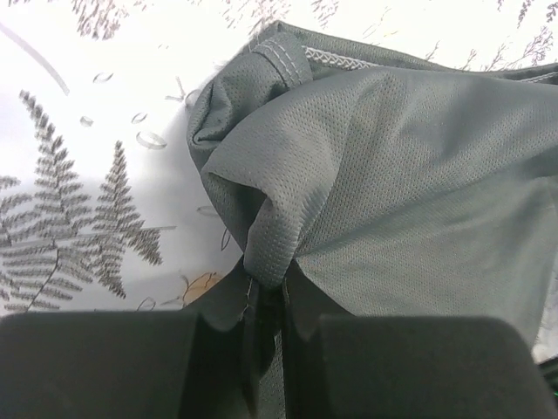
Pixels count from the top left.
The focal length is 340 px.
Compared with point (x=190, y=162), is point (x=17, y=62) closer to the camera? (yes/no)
yes
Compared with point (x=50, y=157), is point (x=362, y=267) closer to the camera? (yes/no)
no
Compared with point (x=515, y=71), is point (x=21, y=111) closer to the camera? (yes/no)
yes
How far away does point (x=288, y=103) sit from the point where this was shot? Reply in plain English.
It's about 106 mm away.
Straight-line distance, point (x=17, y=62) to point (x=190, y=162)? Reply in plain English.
I'd say 57 mm.
